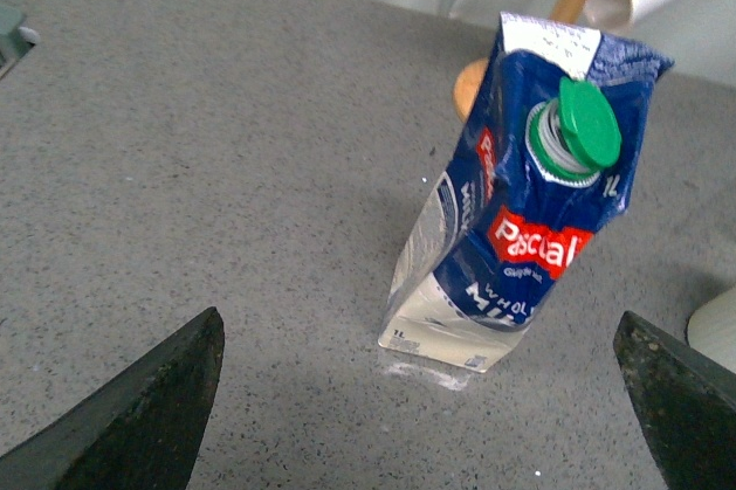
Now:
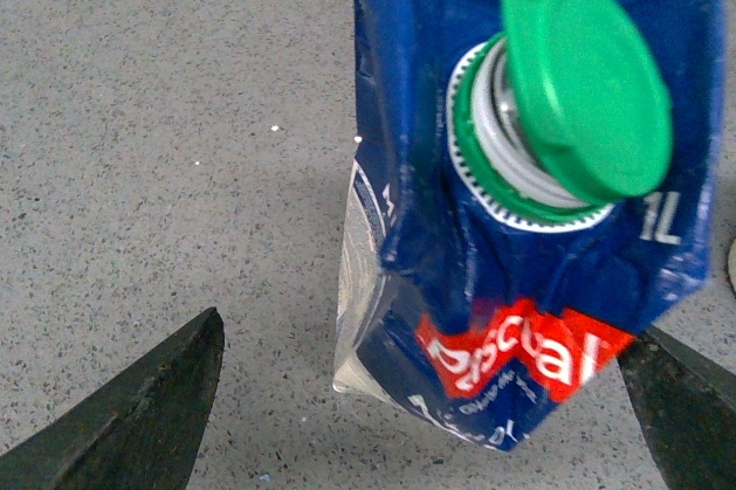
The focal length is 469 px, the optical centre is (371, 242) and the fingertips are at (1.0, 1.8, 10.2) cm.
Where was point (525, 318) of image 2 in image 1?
[543, 237]
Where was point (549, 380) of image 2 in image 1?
[550, 265]
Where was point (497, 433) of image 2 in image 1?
[516, 305]
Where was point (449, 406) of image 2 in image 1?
[498, 269]
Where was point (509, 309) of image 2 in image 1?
[537, 227]
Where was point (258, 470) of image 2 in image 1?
[313, 386]
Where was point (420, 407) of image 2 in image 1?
[473, 293]
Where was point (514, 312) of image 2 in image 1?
[538, 231]
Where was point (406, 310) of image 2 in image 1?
[485, 221]
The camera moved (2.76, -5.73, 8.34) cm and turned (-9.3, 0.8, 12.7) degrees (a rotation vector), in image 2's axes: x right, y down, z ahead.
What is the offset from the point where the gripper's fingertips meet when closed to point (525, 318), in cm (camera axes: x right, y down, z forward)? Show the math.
Same point in image 1: (543, 237)
Lens distortion: small
With the camera's turn undone = (543, 237) rotated by (9.3, -0.8, -12.7) degrees = (525, 123)
Disparity in y = 123 − 318 = -195 px
Pixels from centre = 123 − 242 = -119 px
Depth = (focal length × move down − pixels from centre × move ahead) / disparity = (469 × (-5.73) − (-119) × 8.34) / (-195) = (-2687.37 − (-992.46)) / (-195) = -1694.91 / (-195) = 8.7 cm
Right of the camera = (x − centre x) × depth / focal length = (525 − 371) × 8.7 / 469 = 2.9 cm
Down from the camera = (y − centre y) × depth / focal length = (318 − 242) × 8.7 / 469 = 1.4 cm
From the fingertips = (right, down, depth) − fingertips = (2.9, 1.4, 8.7) − (1.0, 1.8, 10.2) = (1.9, -0.4, -1.5) cm
Would the fingertips close on that exact spot? maybe
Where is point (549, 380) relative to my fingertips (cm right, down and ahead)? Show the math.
Same point in image 1: (550, 265)
Lens distortion: small
With the camera's turn undone = (550, 265) rotated by (9.3, -0.8, -12.7) degrees = (537, 150)
Disparity in y = 150 − 380 = -230 px
Pixels from centre = 150 − 242 = -92 px
Depth = (focal length × move down − pixels from centre × move ahead) / disparity = (469 × (-5.73) − (-92) × 8.34) / (-230) = (-2687.37 − (-767.28)) / (-230) = -1920.09 / (-230) = 8.3 cm
Right of the camera = (x − centre x) × depth / focal length = (549 − 371) × 8.3 / 469 = 3.2 cm
Down from the camera = (y − centre y) × depth / focal length = (380 − 242) × 8.3 / 469 = 2.4 cm
From the fingertips = (right, down, depth) − fingertips = (3.2, 2.4, 8.3) − (1.0, 1.8, 10.2) = (2.2, 0.6, -1.9) cm
Would the fingertips close on that exact spot? maybe
